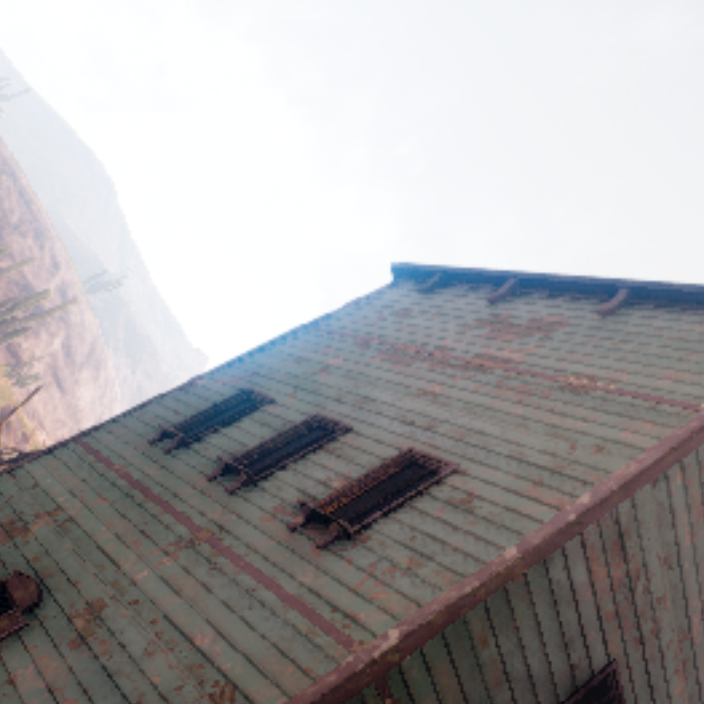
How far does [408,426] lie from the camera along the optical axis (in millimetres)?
9438

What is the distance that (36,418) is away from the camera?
200 feet

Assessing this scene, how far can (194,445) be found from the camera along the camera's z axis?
10.9m

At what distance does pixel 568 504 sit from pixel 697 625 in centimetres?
229

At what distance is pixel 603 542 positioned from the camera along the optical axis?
6947 mm

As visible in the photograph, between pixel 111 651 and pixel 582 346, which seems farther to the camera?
pixel 582 346

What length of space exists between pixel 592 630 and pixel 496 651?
3.63 ft

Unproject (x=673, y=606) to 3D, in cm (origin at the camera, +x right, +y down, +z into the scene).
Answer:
(307, 241, 761)

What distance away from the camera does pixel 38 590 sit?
8391 millimetres

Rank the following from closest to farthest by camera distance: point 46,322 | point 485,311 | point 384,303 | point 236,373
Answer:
point 485,311
point 236,373
point 384,303
point 46,322

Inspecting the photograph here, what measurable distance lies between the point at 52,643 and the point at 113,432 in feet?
16.7

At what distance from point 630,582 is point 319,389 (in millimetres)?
5296

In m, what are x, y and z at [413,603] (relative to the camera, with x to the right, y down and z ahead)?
(0.49, 1.95, 6.35)

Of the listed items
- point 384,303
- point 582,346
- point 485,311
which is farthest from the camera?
point 384,303

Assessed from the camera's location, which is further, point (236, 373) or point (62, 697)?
point (236, 373)

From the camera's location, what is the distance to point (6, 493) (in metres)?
11.4

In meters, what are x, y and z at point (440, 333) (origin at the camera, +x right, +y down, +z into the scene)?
(1.28, -0.19, 12.01)

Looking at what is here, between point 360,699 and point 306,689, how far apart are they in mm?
410

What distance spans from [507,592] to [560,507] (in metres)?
0.93

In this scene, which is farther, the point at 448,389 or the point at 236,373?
the point at 236,373

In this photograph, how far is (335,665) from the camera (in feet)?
19.5

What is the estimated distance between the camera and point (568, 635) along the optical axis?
6879 millimetres

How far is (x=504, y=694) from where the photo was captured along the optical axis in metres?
6.58
